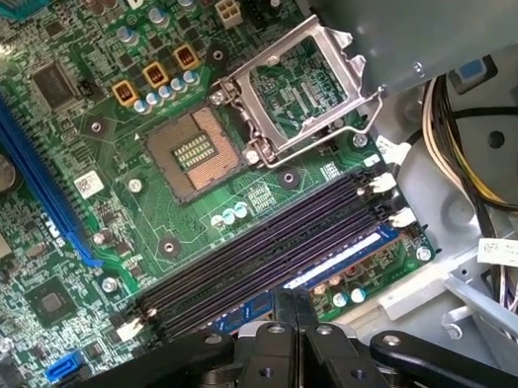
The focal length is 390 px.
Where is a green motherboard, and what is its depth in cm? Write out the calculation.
Location: (157, 200)
Endpoints: (26, 20), (204, 255)
Apparent span = sqrt((204 - 26)^2 + (255 - 20)^2) = 295 px
Real span: about 15.7 cm
Depth = focal length * real span / apparent span = 390 * 15.7 / 295 = 20.8 cm
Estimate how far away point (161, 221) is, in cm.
21.2
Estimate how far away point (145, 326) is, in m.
0.204
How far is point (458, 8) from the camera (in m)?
0.105
